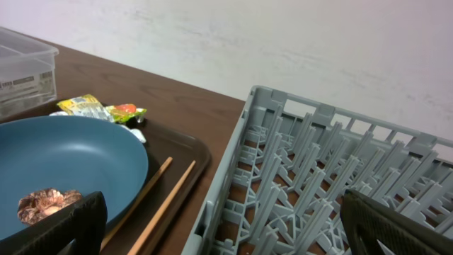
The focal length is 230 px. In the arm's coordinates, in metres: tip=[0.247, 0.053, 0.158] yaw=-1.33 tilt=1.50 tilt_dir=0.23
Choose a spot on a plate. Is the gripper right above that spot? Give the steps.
Plate: pixel (64, 163)
Spot straight below the gripper: below the picture
Gap right in the picture ≈ -0.191 m
Gap up in the picture ≈ 0.174 m
Picture right, in the arm's axes = (cos(yaw), sin(yaw)) = (cos(-1.33), sin(-1.33)) = (0.238, -0.971)
Picture up, in the arm's axes = (-sin(yaw), cos(yaw)) = (0.971, 0.238)
Move = gap right · picture right + gap up · picture up = -0.191 · (0.238, -0.971) + 0.174 · (0.971, 0.238) = (0.123, 0.227) m
Goal = tip + move = (0.247, 0.053) + (0.123, 0.227) = (0.370, 0.280) m
Distance to move = √(0.123² + 0.227²) = 0.258 m
Lined up (within 0.02 m)? 0.258 ≥ 0.02, so no
